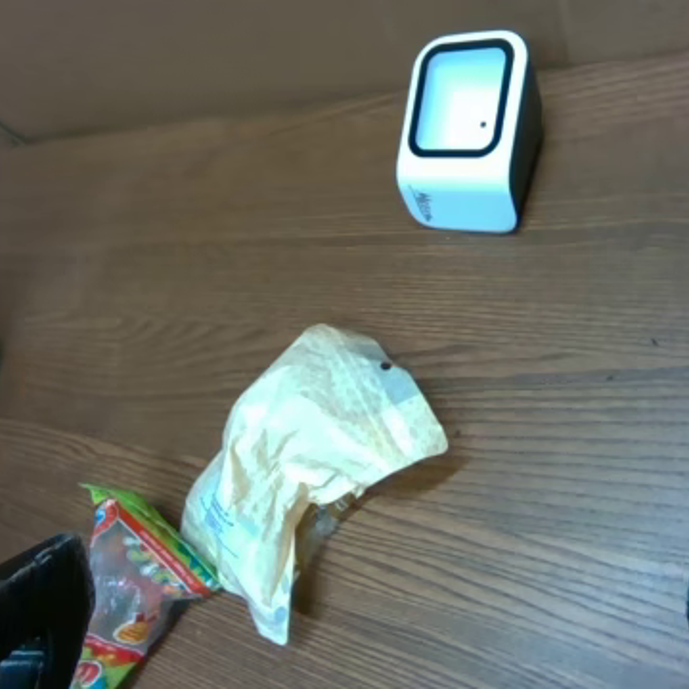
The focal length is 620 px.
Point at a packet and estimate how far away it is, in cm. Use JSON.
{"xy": [330, 423], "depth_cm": 39.7}
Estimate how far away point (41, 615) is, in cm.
8.2
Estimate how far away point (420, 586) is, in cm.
39.2
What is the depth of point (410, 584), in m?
0.396
